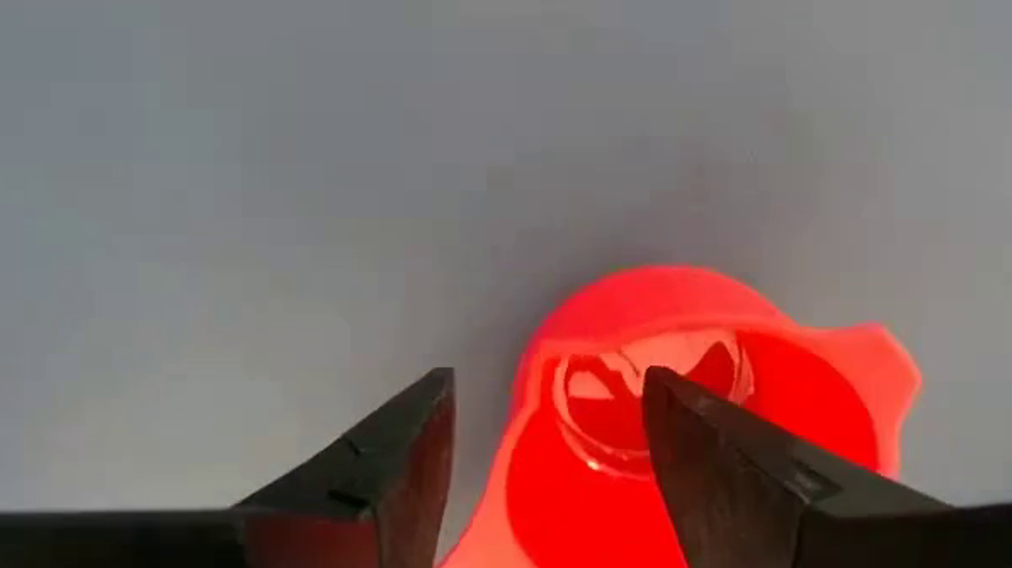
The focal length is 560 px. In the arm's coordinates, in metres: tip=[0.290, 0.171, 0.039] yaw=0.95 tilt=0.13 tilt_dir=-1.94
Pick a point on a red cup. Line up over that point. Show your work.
Red cup: at (822, 391)
Going straight down, the gripper lands at: (567, 327)
Offset right in the image ≈ 0.053 m
Offset up in the image ≈ 0.000 m
Image right, in the arm's axes = (cos(yaw), sin(yaw)) = (cos(0.95), sin(0.95)) = (0.582, 0.813)
Image up, in the arm's axes = (-sin(yaw), cos(yaw)) = (-0.813, 0.582)
Move = offset right · image right + offset up · image up = 0.053 · (0.582, 0.813) + 0.000 · (-0.813, 0.582) = (0.031, 0.043) m
Target = tip + move = (0.290, 0.171) + (0.031, 0.043) = (0.321, 0.214) m
Distance to move = √(0.031² + 0.043²) = 0.053 m
Already lined up (within 0.02 m)? 0.053 ≥ 0.02, so no
